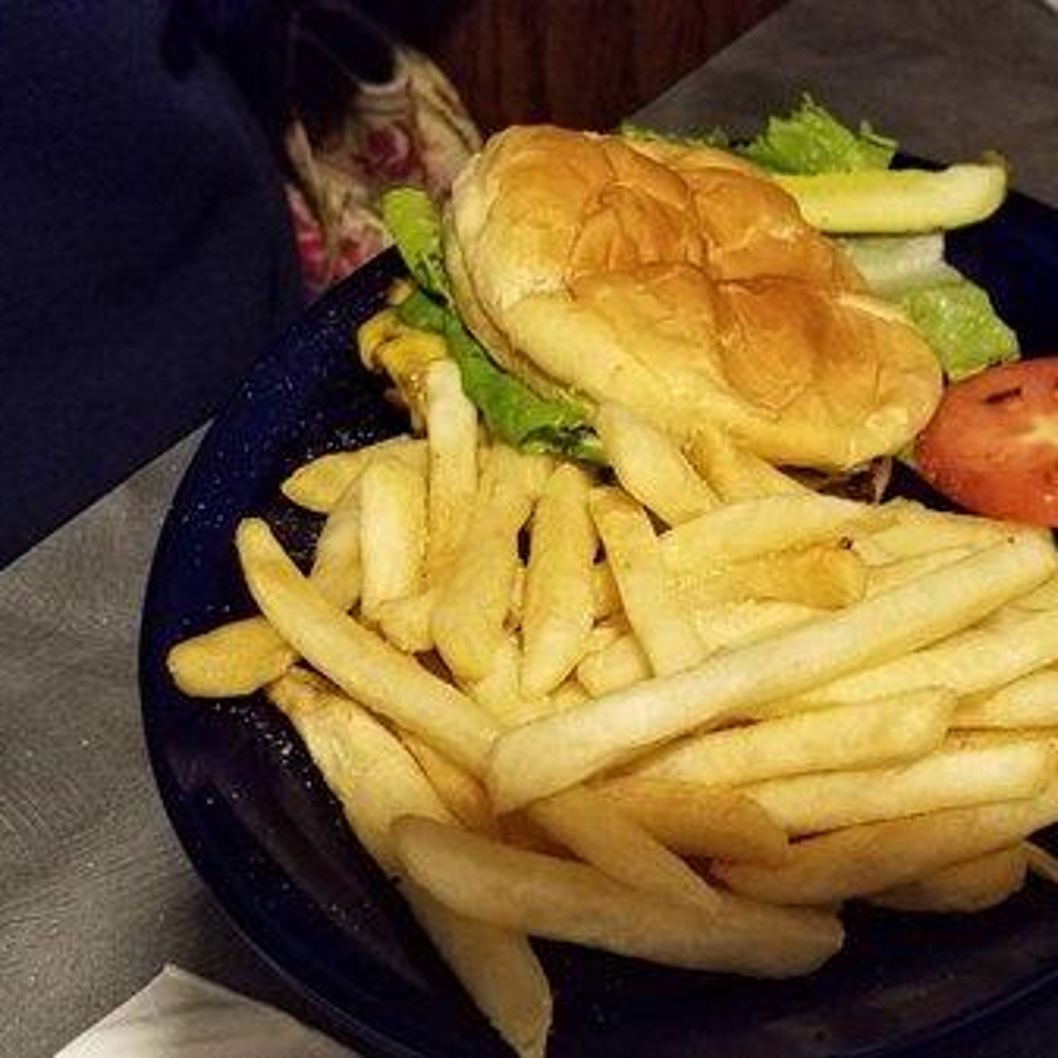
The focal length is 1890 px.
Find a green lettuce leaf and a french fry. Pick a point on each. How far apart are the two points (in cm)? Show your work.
Green lettuce leaf: pixel (469, 353), depth: about 43.4 cm
French fry: pixel (755, 676), depth: about 33.1 cm
Offset across the image: about 9.2 cm
Depth offset = 43.4 - 33.1 = 10.3 cm
Total distance = sqrt(offset across the image^2 + depth offset^2) = sqrt(9.2^2 + 10.3^2) = 13.8 cm
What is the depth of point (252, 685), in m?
0.363
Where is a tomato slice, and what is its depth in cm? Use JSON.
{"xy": [1056, 441], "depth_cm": 42.8}
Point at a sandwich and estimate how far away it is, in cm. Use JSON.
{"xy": [701, 284], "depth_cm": 42.0}
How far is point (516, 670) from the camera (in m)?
0.353
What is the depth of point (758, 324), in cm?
42.1
